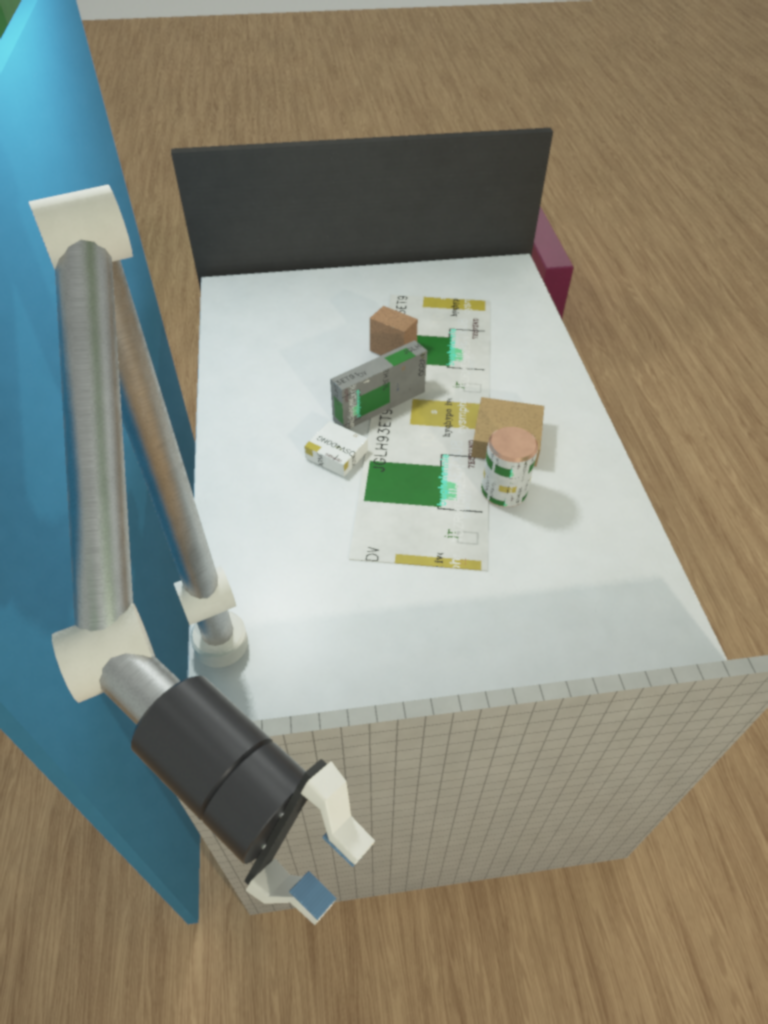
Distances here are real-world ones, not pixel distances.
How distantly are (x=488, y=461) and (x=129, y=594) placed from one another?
670 millimetres

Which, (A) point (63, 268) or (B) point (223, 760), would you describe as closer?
(B) point (223, 760)

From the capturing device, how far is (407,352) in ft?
4.117

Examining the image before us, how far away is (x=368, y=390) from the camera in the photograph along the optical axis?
4.044 ft

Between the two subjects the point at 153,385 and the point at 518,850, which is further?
the point at 518,850

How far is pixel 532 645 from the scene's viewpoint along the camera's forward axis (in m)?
1.003

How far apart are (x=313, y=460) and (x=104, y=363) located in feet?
2.179

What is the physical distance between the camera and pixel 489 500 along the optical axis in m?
1.158

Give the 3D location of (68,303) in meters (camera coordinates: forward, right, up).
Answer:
(0.554, -0.238, 0.157)

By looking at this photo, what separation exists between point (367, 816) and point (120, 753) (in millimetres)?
352

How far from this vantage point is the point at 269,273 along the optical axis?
1577 mm

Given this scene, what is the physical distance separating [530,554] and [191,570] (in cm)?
51.2

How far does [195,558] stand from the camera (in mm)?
830

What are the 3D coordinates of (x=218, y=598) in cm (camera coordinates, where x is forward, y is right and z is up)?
(88.6, -19.9, -10.4)

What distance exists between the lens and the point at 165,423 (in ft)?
2.323

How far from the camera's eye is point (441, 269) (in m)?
1.591

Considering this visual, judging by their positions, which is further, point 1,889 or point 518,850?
point 1,889
